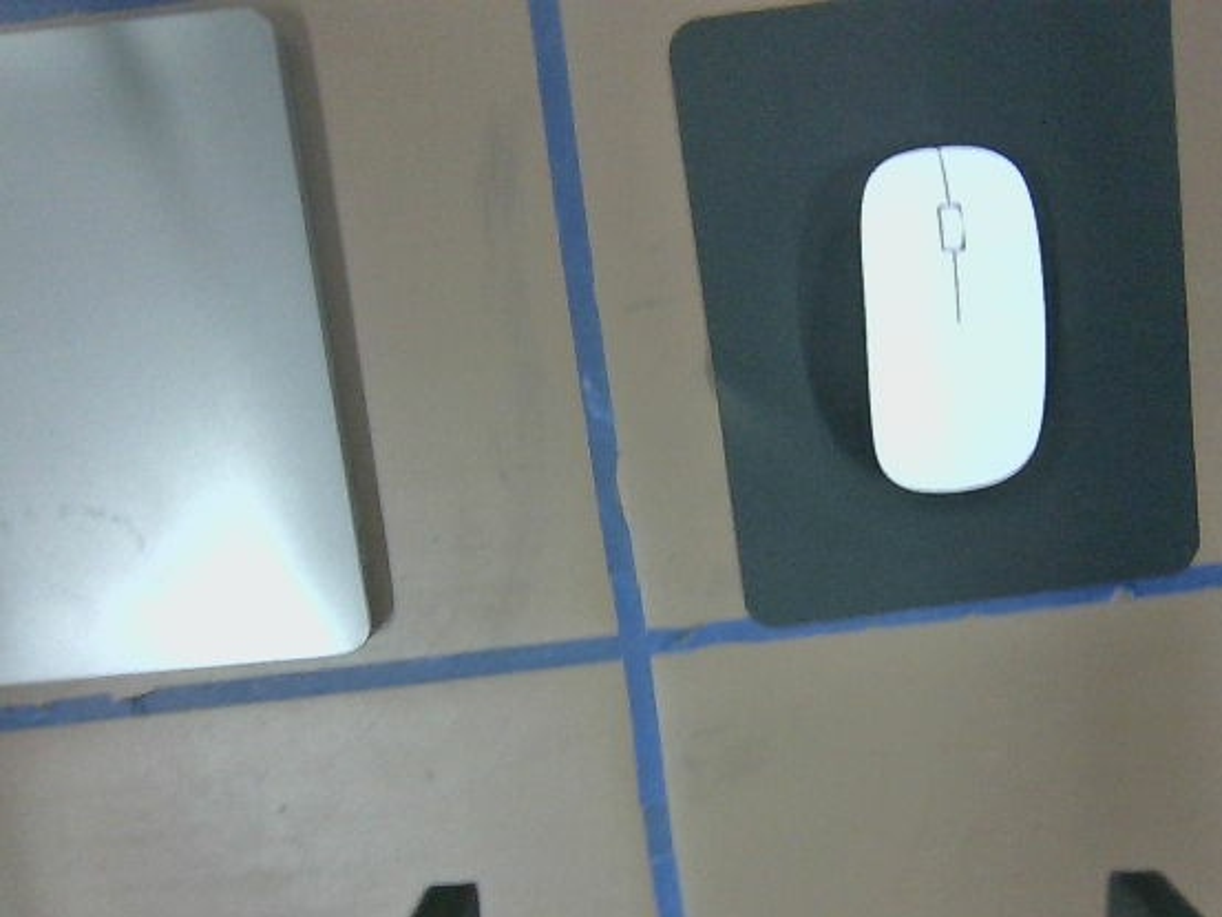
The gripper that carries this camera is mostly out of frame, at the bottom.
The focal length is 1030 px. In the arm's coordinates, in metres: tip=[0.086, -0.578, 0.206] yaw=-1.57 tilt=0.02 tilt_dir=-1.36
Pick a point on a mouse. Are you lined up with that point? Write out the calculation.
Mouse: at (951, 241)
Spot straight below the gripper: (736, 627)
Gap right in the picture: about 0.070 m
Gap up in the picture: about 0.130 m
Picture right, in the arm's axes = (cos(yaw), sin(yaw)) = (cos(-1.57), sin(-1.57)) = (0.001, -1.000)
Picture up, in the arm's axes = (-sin(yaw), cos(yaw)) = (1.000, 0.001)
Move = gap right * picture right + gap up * picture up = 0.070 * (0.001, -1.000) + 0.130 * (1.000, 0.001) = (0.130, -0.070) m
New position = tip + move = (0.086, -0.578) + (0.130, -0.070) = (0.216, -0.648) m
Distance to move = sqrt(0.130^2 + (-0.070)^2) = 0.148 m
Lined up (within 0.02 m)? 0.148 >= 0.02, so no
